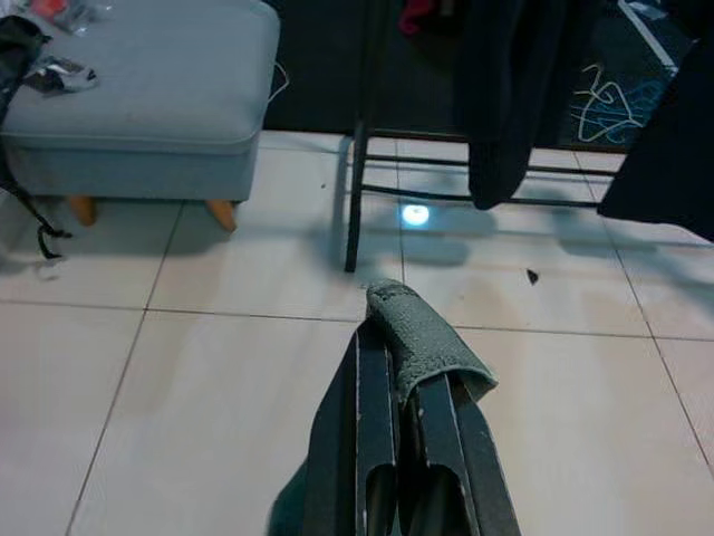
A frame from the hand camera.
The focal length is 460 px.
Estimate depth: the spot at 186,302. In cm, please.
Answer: 93.7 cm
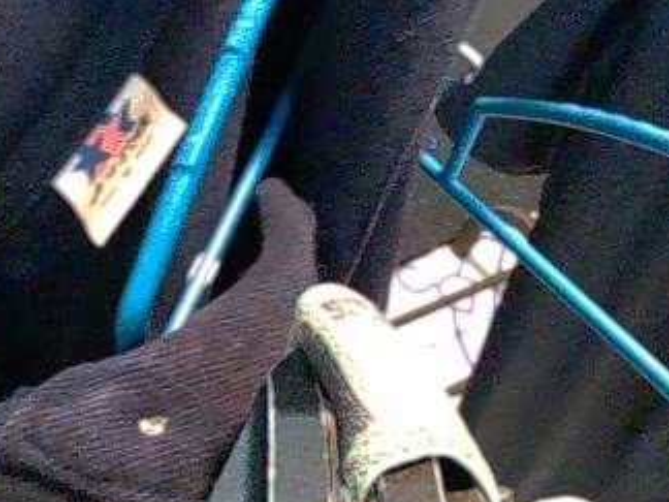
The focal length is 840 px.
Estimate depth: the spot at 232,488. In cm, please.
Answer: 7.7 cm
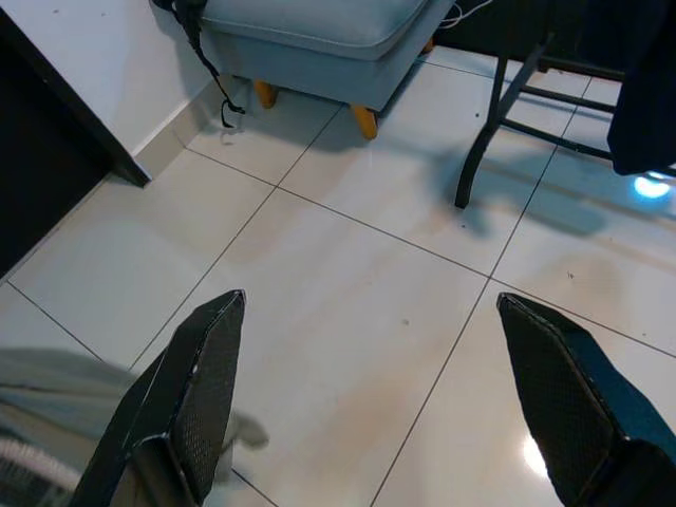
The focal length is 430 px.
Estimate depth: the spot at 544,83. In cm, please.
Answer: 106.0 cm
